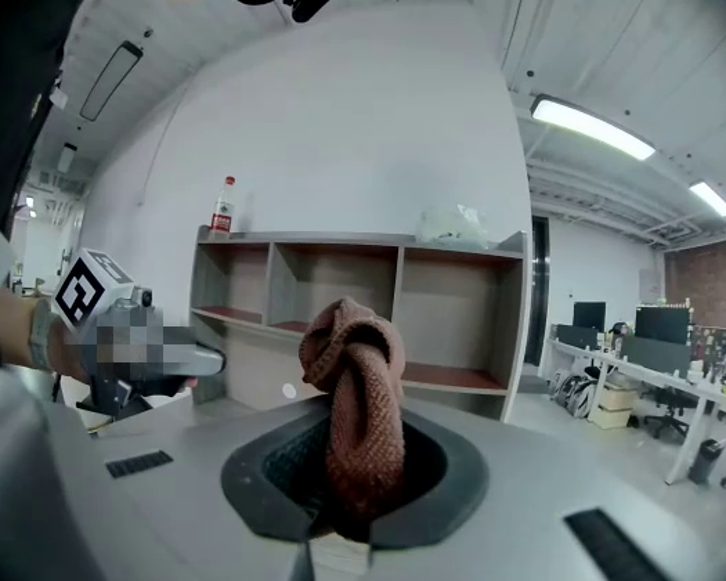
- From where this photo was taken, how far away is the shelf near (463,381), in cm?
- 40.9 cm
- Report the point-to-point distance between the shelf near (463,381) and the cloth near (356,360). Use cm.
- 41.9 cm
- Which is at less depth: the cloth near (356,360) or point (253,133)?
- The cloth near (356,360)
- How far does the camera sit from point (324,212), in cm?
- 59.1 cm
